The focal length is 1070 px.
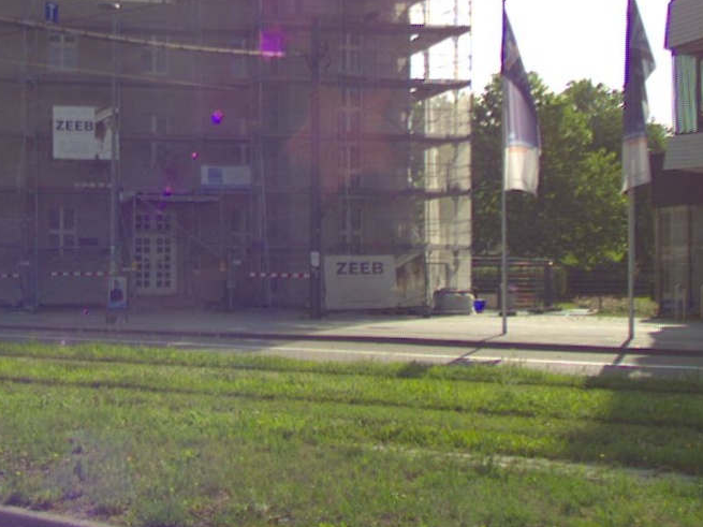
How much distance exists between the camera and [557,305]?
4511cm

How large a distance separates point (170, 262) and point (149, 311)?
8.76 ft

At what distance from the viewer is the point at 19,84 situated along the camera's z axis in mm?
37161

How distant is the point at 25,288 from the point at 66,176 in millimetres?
4733

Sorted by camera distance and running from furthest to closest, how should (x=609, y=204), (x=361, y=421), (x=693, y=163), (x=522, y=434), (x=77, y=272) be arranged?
1. (x=609, y=204)
2. (x=77, y=272)
3. (x=693, y=163)
4. (x=361, y=421)
5. (x=522, y=434)

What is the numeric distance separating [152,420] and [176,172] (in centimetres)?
3217

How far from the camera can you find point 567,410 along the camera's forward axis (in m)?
11.2

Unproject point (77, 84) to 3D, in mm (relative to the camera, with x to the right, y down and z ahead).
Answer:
(-9863, -6386, 37985)

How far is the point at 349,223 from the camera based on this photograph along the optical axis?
39.7 metres

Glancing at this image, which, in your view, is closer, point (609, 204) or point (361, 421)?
point (361, 421)

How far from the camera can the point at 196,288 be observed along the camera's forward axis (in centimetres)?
4101

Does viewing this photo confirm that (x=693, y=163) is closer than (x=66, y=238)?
Yes

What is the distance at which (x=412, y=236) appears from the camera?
135ft

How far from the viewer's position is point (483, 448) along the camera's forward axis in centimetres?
881

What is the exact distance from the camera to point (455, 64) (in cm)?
4279

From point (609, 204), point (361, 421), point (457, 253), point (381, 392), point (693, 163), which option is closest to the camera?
point (361, 421)

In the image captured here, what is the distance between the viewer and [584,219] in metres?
66.4

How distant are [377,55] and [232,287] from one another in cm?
1135

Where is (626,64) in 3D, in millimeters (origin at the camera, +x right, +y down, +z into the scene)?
(5284, -3858, 23216)

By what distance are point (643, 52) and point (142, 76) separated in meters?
20.7

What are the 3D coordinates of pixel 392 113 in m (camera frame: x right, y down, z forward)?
(1.42, -5.63, 42.73)

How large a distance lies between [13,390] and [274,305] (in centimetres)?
2654

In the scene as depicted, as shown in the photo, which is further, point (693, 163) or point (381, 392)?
point (693, 163)
